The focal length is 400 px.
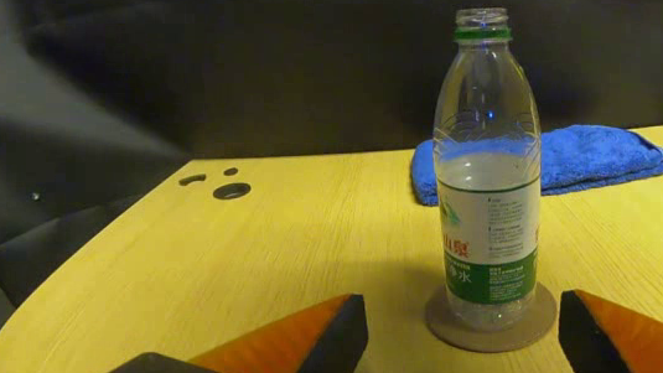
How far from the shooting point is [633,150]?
15.18 inches

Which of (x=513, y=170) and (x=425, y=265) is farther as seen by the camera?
(x=425, y=265)

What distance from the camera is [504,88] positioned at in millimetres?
169

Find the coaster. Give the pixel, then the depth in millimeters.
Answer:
(492,340), 225 millimeters

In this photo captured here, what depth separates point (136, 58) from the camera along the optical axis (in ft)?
1.683

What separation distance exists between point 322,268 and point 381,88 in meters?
0.284

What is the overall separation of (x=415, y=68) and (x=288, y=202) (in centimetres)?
24.8

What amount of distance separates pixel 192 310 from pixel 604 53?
0.603 meters

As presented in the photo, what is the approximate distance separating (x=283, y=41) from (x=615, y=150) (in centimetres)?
45.5

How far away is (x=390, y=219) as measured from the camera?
0.403 m

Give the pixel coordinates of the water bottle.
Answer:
[486,175]

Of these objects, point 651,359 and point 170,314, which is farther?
point 170,314

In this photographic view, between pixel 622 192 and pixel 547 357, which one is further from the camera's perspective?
pixel 622 192

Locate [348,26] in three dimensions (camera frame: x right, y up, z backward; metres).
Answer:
(0.012, 0.218, -0.449)

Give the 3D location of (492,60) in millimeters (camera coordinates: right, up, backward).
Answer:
(74, 68, -166)

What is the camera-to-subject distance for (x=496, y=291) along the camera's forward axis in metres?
0.215

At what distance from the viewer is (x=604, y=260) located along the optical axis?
266 millimetres

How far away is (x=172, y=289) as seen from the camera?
1.095 ft

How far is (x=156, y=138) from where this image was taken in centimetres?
59.3
